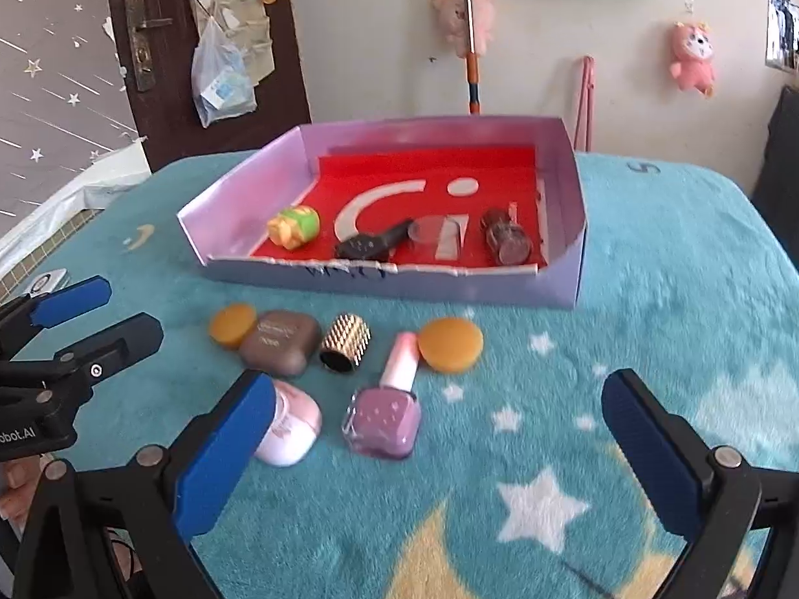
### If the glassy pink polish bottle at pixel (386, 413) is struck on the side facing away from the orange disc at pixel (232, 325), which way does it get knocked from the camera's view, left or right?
left

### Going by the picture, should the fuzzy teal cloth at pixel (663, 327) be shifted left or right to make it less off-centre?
left

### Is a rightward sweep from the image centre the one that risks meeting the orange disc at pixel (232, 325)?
no

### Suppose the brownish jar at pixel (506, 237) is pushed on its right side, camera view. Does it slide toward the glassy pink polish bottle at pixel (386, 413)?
yes

